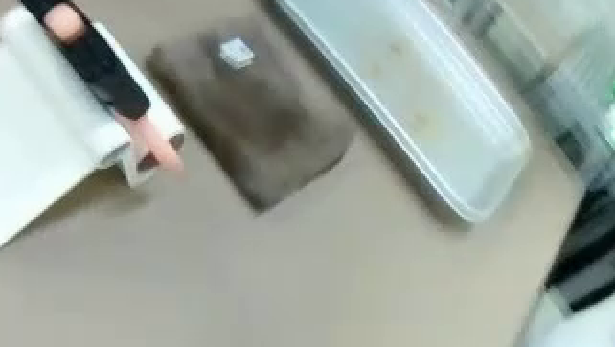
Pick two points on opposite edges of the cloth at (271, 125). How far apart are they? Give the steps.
True size ≈ 16.5 cm
Endpoints: (198, 34), (313, 178)
Apparent size = √((313 - 198)² + (178 - 34)²) = 184 px
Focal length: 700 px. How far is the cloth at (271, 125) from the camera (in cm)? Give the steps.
Depth = focal length · true size / apparent size = 700 · 16.5 / 184 = 62.8 cm
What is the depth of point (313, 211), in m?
0.595
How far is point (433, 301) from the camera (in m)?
0.633
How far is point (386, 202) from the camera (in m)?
0.665
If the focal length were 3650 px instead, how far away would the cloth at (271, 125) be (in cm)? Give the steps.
Depth = focal length · true size / apparent size = 3650 · 16.5 / 184 = 327.3 cm
